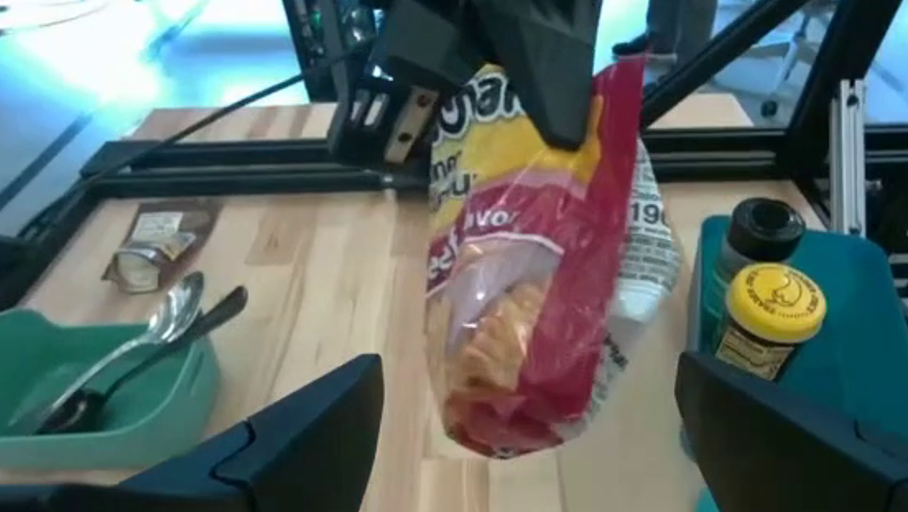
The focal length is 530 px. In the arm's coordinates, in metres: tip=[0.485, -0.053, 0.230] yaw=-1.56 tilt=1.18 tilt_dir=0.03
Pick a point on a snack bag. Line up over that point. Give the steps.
Snack bag: at (537, 204)
Going straight down, the gripper lands at: (539, 377)
Error right in the picture ≈ 0.001 m
Error up in the picture ≈ 0.038 m
Picture right, in the arm's axes = (cos(yaw), sin(yaw)) = (cos(-1.56), sin(-1.56)) = (0.011, -1.000)
Picture up, in the arm's axes = (-sin(yaw), cos(yaw)) = (1.000, 0.011)
Move = error right × picture right + error up × picture up = 0.001 × (0.011, -1.000) + 0.038 × (1.000, 0.011) = (0.038, -0.001) m
New position = tip + move = (0.485, -0.053) + (0.038, -0.001) = (0.523, -0.054) m
Distance to move = √(0.038² + (-0.001)²) = 0.038 m
Lined up to begin with (within 0.02 m)? 0.038 ≥ 0.02, so no
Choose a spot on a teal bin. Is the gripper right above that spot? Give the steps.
Teal bin: at (35, 353)
Going straight down, the gripper lands at: (539, 377)
Error right in the picture ≈ -0.349 m
Error up in the picture ≈ 0.177 m
Picture right, in the arm's axes = (cos(yaw), sin(yaw)) = (cos(-1.56), sin(-1.56)) = (0.011, -1.000)
Picture up, in the arm's axes = (-sin(yaw), cos(yaw)) = (1.000, 0.011)
Move = error right × picture right + error up × picture up = -0.349 × (0.011, -1.000) + 0.177 × (1.000, 0.011) = (0.173, 0.351) m
New position = tip + move = (0.485, -0.053) + (0.173, 0.351) = (0.658, 0.298) m
Distance to move = √(0.173² + 0.351²) = 0.391 m
Lined up (within 0.02 m)? 0.391 ≥ 0.02, so no
